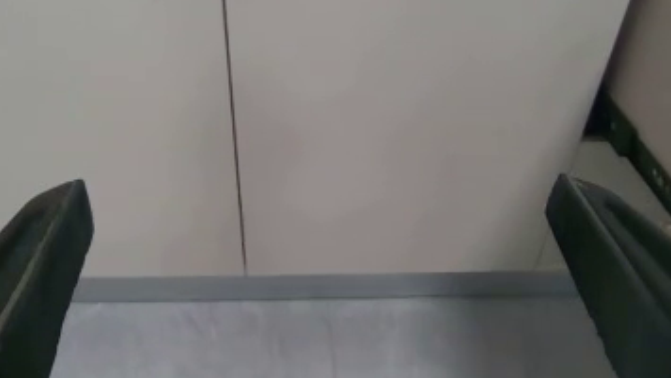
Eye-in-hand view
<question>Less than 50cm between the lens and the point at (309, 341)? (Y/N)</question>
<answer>N</answer>
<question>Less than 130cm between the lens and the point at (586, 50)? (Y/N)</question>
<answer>Y</answer>
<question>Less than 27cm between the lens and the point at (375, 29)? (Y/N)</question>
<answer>N</answer>
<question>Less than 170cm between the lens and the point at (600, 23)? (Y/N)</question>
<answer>Y</answer>
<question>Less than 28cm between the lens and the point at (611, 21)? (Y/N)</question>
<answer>N</answer>
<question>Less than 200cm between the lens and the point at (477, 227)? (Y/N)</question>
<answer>Y</answer>
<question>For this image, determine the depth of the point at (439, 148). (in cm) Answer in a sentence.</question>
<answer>The picture puts the point at (439, 148) at a depth of 75.3cm.</answer>
